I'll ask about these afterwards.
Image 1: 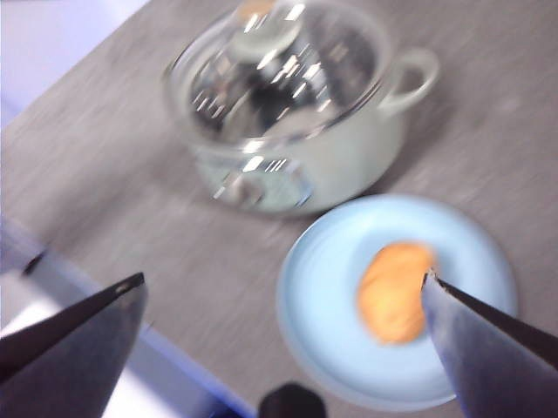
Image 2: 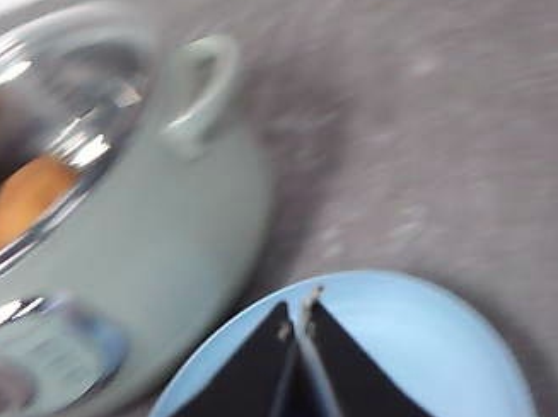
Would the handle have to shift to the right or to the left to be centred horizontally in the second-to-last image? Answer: Left.
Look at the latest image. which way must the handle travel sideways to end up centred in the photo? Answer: Right.
